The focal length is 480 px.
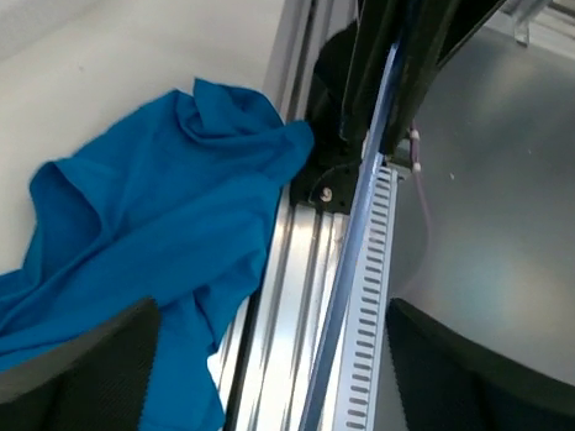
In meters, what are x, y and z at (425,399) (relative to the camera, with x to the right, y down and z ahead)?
(0.032, 0.043, 0.109)

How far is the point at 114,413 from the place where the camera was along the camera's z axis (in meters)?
0.104

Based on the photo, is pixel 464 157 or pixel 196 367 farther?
pixel 464 157

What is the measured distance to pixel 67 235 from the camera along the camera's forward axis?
417 mm

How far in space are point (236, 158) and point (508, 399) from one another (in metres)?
0.432

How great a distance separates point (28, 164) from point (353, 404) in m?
0.375

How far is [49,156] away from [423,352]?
1.430 ft

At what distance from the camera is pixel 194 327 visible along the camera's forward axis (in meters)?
0.396

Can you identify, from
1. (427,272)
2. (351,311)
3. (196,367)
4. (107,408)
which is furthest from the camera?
(427,272)

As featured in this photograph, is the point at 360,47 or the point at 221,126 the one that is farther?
the point at 221,126

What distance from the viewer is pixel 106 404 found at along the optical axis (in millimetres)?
100

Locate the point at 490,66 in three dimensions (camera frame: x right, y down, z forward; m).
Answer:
(0.274, -0.201, 0.664)

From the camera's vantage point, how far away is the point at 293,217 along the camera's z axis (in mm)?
497

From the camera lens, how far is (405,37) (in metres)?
0.104

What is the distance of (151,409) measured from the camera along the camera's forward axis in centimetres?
33.9

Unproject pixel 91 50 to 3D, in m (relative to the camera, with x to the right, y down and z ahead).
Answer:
(-0.205, -0.173, 0.508)

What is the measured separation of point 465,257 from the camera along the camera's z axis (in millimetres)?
535

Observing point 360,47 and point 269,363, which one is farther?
point 269,363

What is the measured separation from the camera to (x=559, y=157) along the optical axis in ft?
2.079

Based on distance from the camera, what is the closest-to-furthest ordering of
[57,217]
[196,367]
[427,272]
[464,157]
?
[196,367]
[57,217]
[427,272]
[464,157]

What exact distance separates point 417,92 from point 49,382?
0.092 metres

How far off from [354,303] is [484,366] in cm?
39.4

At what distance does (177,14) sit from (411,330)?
530mm
